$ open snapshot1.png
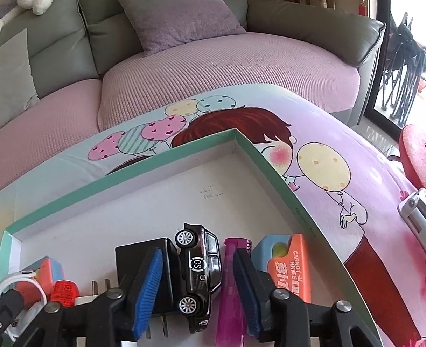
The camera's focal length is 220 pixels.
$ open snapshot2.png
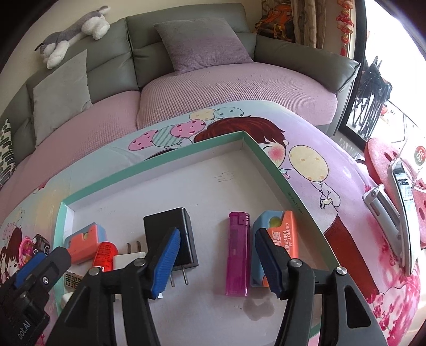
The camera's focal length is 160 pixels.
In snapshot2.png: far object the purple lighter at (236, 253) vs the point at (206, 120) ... the point at (206, 120)
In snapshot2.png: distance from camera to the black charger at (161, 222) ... 0.136 meters
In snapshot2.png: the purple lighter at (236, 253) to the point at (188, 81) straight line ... 0.536 meters
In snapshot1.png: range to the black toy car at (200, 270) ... 0.117 meters
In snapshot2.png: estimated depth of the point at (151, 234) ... 0.130 meters
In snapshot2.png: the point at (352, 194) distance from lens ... 0.162 meters
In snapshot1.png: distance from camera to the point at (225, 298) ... 0.120 meters
